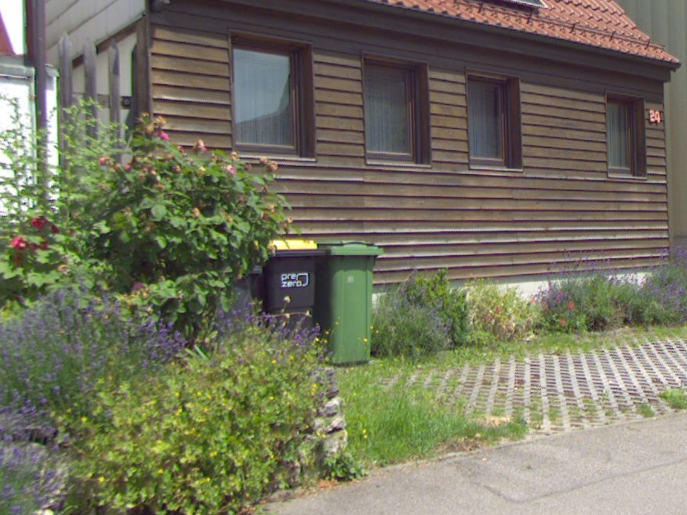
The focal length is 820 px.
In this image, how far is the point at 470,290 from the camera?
8964 mm

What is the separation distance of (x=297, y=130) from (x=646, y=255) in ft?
18.2

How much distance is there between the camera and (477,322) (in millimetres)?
8683

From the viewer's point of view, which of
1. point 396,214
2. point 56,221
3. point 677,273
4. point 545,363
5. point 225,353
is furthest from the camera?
point 677,273

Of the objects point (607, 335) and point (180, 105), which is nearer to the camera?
point (180, 105)

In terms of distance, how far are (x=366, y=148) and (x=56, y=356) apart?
499 cm

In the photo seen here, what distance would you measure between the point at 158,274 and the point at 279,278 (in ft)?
7.62

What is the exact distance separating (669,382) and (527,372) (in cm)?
129

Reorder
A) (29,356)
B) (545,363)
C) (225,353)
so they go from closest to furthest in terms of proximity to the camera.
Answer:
(29,356), (225,353), (545,363)

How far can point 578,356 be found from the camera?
8203 millimetres

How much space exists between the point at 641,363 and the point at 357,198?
3272 millimetres

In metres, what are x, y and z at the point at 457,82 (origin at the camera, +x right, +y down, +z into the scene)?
(1.28, -1.88, 9.03)

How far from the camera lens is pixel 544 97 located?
32.3ft

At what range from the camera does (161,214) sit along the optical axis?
4.35 meters

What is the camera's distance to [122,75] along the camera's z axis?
25.2ft

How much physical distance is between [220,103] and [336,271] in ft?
5.77

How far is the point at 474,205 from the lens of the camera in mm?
9113

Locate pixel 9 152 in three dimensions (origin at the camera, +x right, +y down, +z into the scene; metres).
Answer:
(-2.41, -0.74, 6.27)

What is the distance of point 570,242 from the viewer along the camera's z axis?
395 inches

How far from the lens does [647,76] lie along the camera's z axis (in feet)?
36.3

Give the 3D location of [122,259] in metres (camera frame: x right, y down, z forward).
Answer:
(-1.19, 0.01, 4.64)

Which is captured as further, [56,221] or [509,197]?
[509,197]

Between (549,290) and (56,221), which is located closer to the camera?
(56,221)
